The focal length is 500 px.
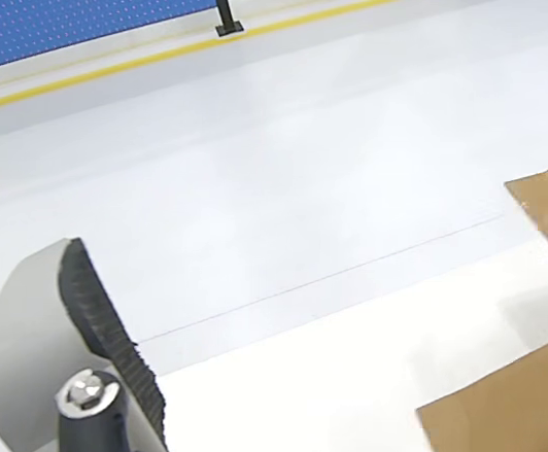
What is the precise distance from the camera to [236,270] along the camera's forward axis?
1.543m

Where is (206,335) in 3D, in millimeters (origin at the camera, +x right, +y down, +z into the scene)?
(-186, 303, 1398)

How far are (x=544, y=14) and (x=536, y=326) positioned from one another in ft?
8.032

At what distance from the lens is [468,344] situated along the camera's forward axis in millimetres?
440

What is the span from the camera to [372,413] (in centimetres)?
41.2

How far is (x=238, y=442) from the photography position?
421mm

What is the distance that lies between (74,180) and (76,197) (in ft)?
0.369

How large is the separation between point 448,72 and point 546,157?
2.202 ft

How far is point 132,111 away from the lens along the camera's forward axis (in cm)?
236.8

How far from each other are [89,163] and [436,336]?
1936 mm

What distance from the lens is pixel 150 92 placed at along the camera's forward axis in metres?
2.461

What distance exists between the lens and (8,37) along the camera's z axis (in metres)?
2.658

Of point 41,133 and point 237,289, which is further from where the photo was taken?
point 41,133

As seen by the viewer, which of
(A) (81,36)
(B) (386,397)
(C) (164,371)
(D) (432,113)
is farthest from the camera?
(A) (81,36)

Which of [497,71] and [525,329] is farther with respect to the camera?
[497,71]

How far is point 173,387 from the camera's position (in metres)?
0.475

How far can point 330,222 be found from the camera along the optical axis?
1.595 m

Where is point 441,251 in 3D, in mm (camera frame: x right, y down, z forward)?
(494, 75, 1418)

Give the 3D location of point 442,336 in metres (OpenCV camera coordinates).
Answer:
(0.160, 0.106, 0.453)

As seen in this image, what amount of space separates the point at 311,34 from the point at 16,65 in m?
1.536

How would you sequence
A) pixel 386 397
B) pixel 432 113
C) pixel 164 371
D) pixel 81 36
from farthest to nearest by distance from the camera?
pixel 81 36
pixel 432 113
pixel 164 371
pixel 386 397

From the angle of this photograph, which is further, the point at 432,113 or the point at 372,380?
the point at 432,113

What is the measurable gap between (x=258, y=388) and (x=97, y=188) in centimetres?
170.0
